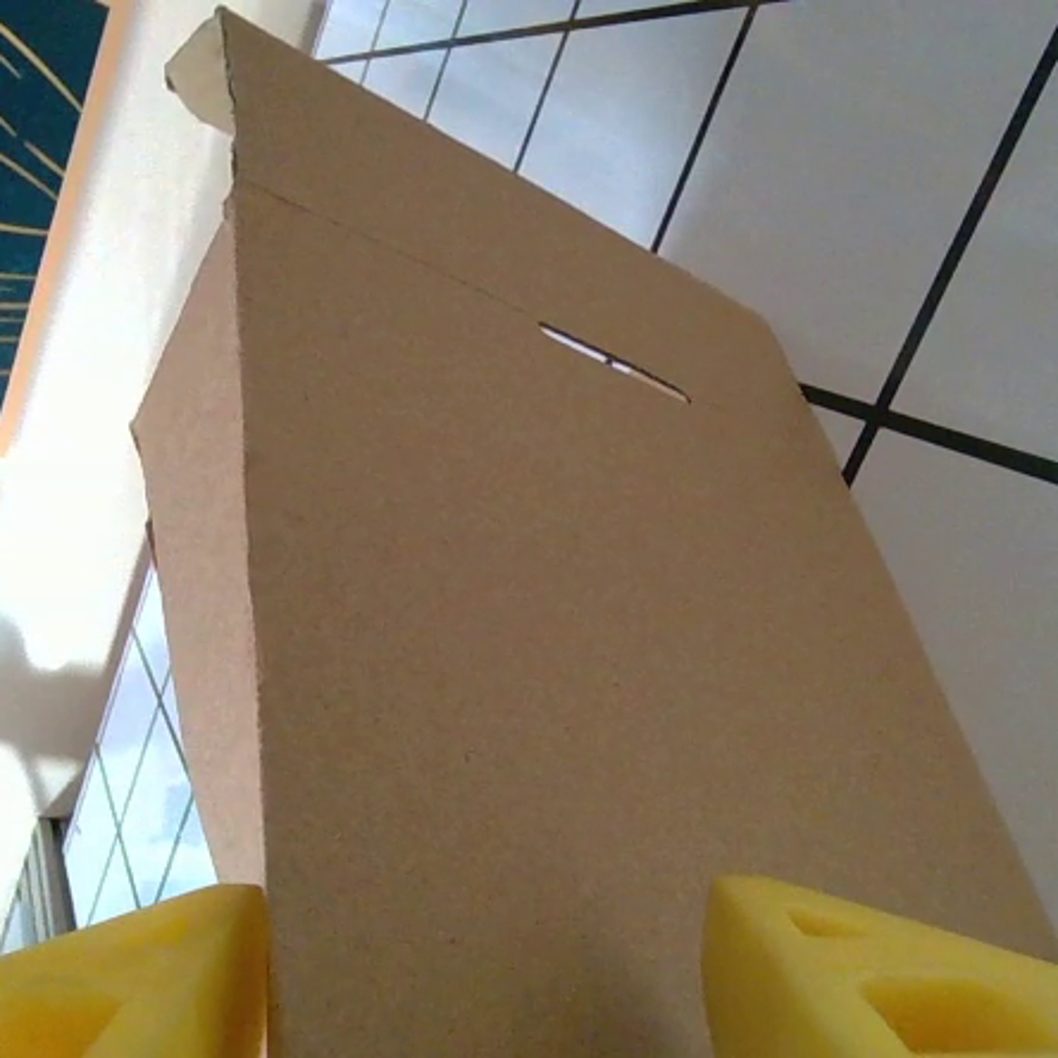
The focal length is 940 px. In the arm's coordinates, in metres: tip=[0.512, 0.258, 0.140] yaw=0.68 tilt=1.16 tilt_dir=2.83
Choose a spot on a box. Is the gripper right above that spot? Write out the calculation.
Box: at (539, 716)
Going straight down, the gripper lands at: (487, 929)
Gap right in the picture ≈ -0.004 m
Gap up in the picture ≈ 0.024 m
Picture right, in the arm's axes = (cos(yaw), sin(yaw)) = (cos(0.68), sin(0.68)) = (0.778, 0.629)
Picture up, in the arm's axes = (-sin(yaw), cos(yaw)) = (-0.629, 0.778)
Move = gap right * picture right + gap up * picture up = -0.004 * (0.778, 0.629) + 0.024 * (-0.629, 0.778) = (-0.018, 0.016) m
New position = tip + move = (0.512, 0.258) + (-0.018, 0.016) = (0.494, 0.274) m
Length of the move = sqrt((-0.018)^2 + 0.016^2) = 0.024 m
Lined up (within 0.02 m)? 0.024 >= 0.02, so no
